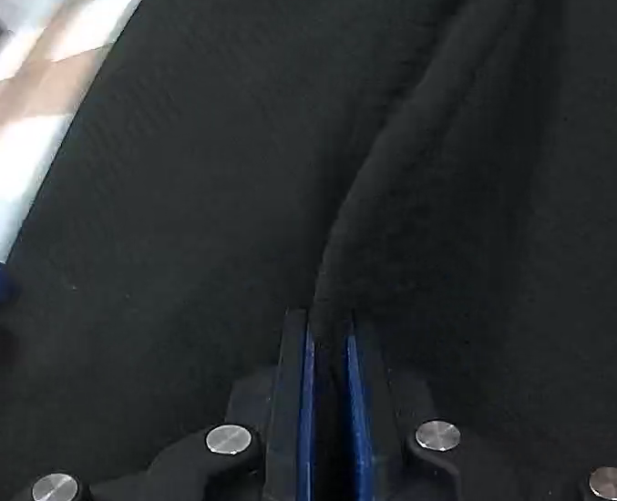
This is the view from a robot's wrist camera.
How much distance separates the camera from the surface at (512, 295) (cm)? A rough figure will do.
The surface at (512, 295) sits about 14 centimeters away.
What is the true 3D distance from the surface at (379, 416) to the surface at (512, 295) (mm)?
The distance is about 64 millimeters.
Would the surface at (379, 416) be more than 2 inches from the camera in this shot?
Yes.
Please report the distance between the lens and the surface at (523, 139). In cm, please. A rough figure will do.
About 15 centimeters from the camera.
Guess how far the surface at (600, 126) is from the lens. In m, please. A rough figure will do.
Its depth is about 0.15 meters.
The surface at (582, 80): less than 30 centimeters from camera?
Yes.
